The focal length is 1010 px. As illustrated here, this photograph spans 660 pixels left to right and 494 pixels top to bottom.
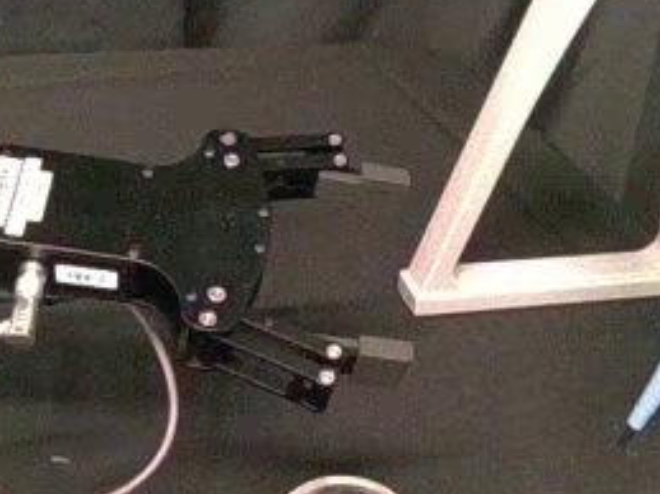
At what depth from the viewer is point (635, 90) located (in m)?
0.86

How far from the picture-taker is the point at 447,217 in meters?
0.49

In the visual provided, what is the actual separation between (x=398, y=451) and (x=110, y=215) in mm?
167

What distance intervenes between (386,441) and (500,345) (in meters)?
0.10

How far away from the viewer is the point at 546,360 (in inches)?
19.25

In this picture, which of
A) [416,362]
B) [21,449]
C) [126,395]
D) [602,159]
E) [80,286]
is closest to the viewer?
[80,286]

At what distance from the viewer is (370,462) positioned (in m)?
0.41

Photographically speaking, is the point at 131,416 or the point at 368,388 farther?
the point at 368,388

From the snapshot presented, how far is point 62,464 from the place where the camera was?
38.9 centimetres

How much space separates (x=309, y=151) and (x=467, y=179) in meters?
0.13

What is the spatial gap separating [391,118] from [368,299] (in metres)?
0.22

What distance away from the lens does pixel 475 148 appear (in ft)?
1.56

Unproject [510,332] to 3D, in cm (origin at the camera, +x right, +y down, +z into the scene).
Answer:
(8.9, 4.3, 50.4)

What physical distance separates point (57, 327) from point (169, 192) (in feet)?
0.48

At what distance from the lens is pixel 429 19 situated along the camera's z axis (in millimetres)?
811

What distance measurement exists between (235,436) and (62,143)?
0.28 metres

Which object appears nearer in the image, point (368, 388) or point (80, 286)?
point (80, 286)

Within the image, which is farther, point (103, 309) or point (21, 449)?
point (103, 309)

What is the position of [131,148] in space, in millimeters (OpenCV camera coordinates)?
(-125, -61, 628)

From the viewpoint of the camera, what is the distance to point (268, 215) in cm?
34.7

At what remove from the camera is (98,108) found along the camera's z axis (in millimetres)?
670

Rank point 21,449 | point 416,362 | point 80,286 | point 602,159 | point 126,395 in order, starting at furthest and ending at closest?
point 602,159 → point 416,362 → point 126,395 → point 21,449 → point 80,286

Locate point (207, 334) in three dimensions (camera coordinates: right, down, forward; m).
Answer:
(-0.039, 0.028, 0.318)
